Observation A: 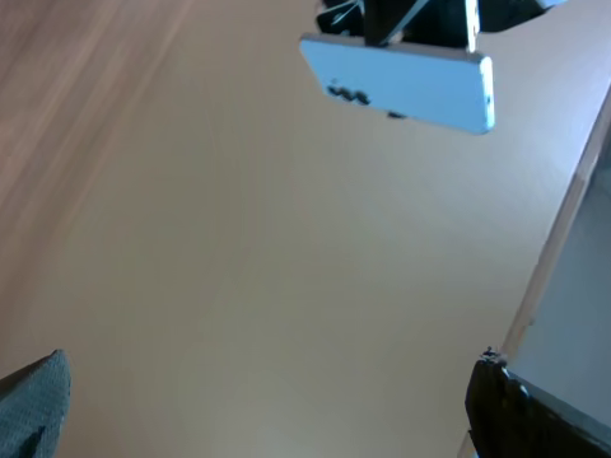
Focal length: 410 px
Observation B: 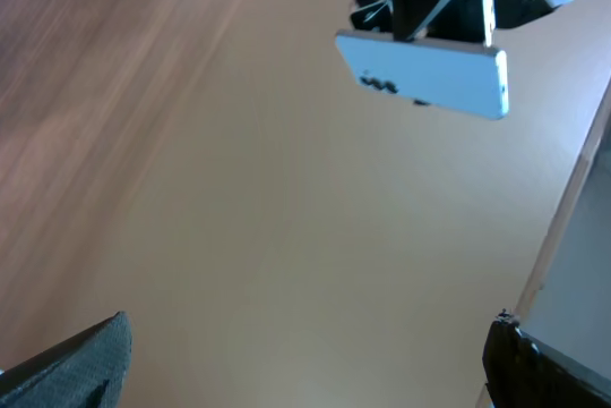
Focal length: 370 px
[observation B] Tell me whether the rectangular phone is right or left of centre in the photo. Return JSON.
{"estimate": "right"}
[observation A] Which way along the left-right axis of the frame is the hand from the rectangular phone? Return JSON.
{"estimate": "left"}
